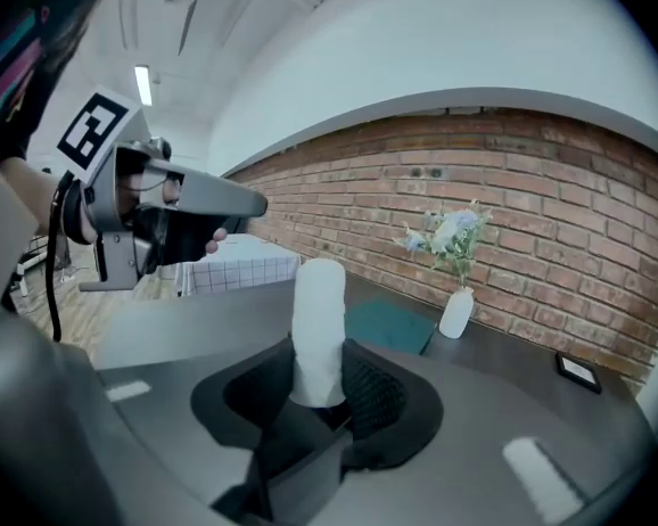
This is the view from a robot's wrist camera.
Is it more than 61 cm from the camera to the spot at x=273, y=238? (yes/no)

Yes

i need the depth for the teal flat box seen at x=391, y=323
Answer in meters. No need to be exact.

0.28 m.

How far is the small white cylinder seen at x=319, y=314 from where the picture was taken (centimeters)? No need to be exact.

About 10 cm from the camera.

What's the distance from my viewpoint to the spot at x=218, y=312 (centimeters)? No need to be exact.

Looks like 33 cm.

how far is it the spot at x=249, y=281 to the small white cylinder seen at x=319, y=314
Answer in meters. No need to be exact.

It comes to 0.77 m.

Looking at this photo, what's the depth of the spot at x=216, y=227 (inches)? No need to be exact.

6 in.

